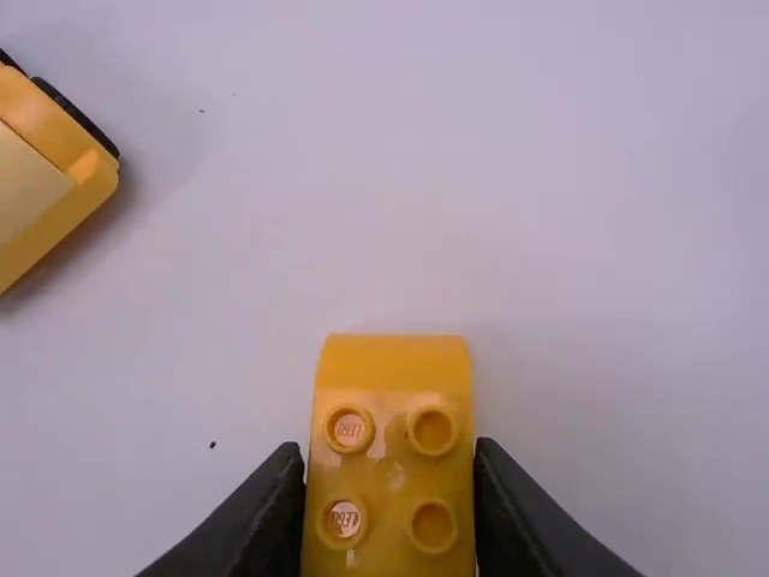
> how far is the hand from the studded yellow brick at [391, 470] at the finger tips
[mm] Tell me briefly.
The studded yellow brick at [391, 470] lies roughly 9 millimeters from the fingertips.
